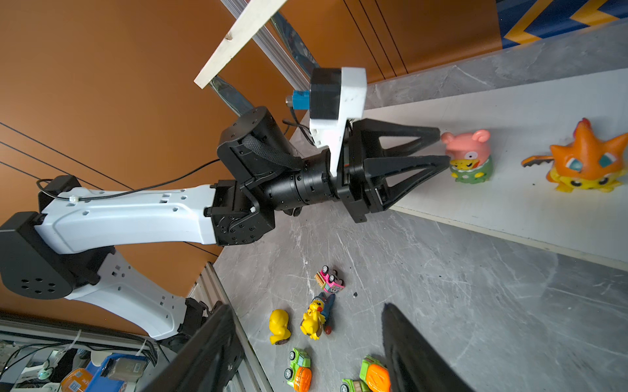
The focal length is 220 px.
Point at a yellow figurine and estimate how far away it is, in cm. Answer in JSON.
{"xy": [278, 323], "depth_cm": 41.0}
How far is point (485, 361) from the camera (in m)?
0.236
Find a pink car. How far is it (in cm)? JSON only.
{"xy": [330, 283], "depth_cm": 38.2}
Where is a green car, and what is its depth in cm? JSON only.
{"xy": [297, 373], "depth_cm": 33.8}
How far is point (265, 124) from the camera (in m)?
0.232
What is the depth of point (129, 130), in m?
0.619
